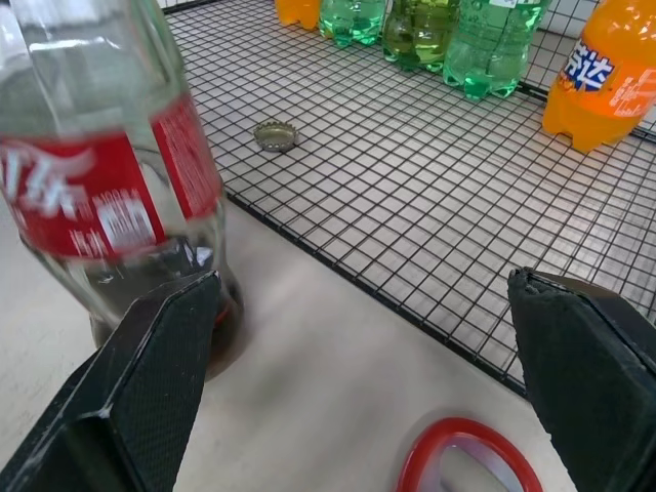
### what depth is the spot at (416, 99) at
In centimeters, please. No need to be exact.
It's roughly 33 cm from the lens.

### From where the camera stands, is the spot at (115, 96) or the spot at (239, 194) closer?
The spot at (115, 96) is closer to the camera.

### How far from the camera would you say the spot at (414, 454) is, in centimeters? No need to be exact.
Estimated at 15 cm.

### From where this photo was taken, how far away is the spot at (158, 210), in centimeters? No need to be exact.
The spot at (158, 210) sits about 11 cm away.

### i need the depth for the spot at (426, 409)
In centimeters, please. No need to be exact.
It's about 16 cm away.

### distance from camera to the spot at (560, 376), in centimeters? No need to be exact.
It's roughly 8 cm from the lens.

